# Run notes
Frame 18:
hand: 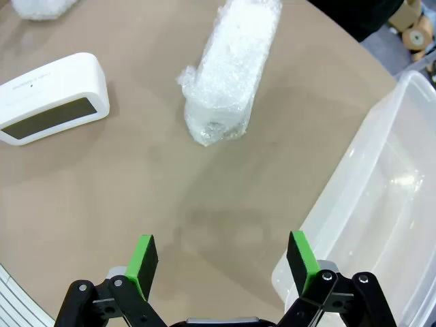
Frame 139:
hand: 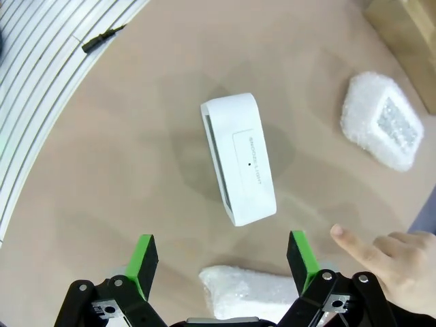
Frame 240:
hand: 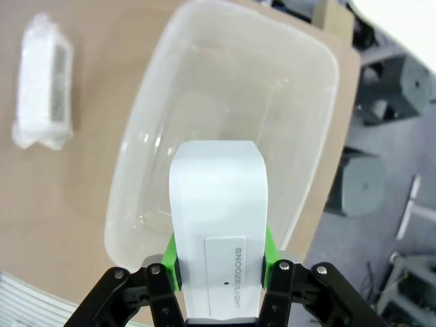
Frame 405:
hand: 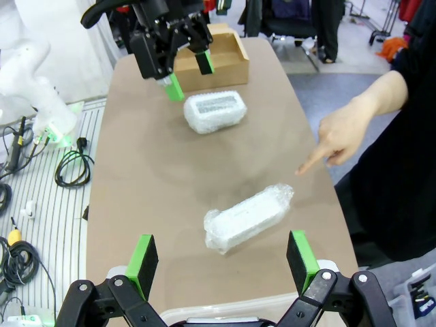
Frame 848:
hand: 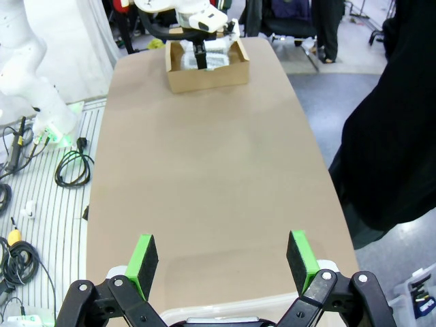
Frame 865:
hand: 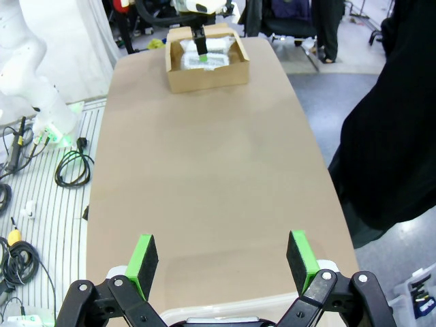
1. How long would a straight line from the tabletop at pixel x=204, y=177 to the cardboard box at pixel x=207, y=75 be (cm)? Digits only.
31.4
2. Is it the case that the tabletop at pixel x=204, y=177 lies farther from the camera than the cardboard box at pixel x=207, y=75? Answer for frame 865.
nope
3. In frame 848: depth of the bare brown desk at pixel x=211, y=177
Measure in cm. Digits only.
58.2
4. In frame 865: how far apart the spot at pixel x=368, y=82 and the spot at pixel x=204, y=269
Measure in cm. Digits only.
252.0
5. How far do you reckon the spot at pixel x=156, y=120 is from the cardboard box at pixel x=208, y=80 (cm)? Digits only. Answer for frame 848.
19.7
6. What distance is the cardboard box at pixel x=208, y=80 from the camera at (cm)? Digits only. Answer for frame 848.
71.4
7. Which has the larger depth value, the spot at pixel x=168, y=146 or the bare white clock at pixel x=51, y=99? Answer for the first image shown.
spot at pixel x=168, y=146
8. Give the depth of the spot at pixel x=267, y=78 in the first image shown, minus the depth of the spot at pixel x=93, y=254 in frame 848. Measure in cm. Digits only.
-20.0
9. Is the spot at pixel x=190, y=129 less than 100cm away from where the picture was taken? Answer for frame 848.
yep
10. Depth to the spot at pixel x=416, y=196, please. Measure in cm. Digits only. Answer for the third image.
150.6
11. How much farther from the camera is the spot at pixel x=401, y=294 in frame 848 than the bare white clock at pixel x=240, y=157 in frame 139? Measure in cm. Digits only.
81.1
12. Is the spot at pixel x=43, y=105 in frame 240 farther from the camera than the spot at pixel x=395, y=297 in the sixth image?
nope
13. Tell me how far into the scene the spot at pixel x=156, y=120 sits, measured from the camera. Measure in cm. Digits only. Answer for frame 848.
68.4
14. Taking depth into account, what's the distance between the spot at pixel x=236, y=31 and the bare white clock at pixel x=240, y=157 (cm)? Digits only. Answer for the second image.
16.5
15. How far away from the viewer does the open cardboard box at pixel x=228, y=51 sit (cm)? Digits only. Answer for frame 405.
82.8
